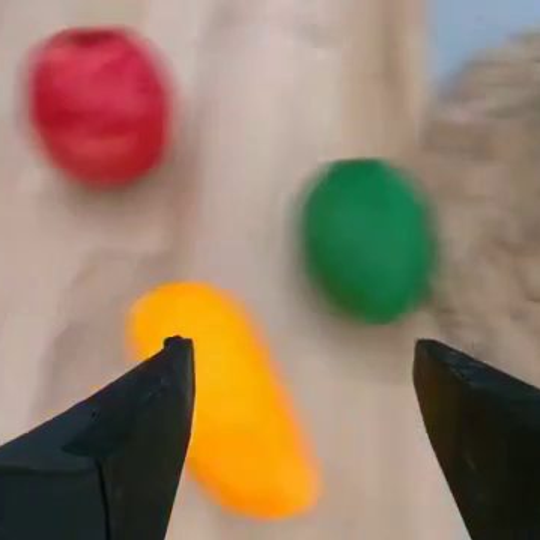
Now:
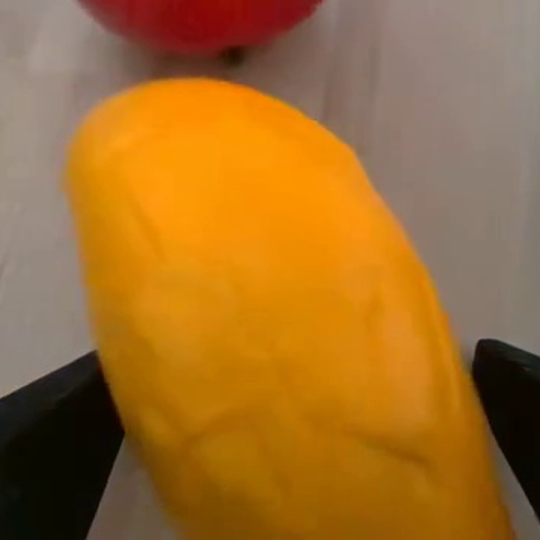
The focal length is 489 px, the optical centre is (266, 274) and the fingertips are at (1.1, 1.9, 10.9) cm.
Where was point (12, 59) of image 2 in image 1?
[8, 185]
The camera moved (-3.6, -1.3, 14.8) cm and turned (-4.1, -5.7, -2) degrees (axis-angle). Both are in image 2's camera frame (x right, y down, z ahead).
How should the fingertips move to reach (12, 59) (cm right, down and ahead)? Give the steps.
Match in image 1: (8, 185)
Lens distortion: small
Corrected for the turn = (8, 185) rotated by (4.1, 5.7, 2) degrees = (67, 145)
Disparity in y = 145 - 59 = 86 px
Pixels from centre = 145 - 274 = -129 px
Depth = (focal length · move down - pixels from centre · move ahead) / disparity = (489 · (-1.3) - (-129) · 14.8) / 86 = (-635.7 - (-1909.2)) / 86 = 1273.5 / 86 = 14.8 cm
Right of the camera = (x - centre x) · depth / focal length = (12 - 266) · 14.8 / 489 = -7.7 cm
Down from the camera = (y - centre y) · depth / focal length = (59 - 274) · 14.8 / 489 = -6.5 cm
From the fingertips = (right, down, depth) - fingertips = (-7.7, -6.5, 14.8) - (1.1, 1.9, 10.9) = (-8.8, -8.4, 3.9) cm
Between the fingers? no
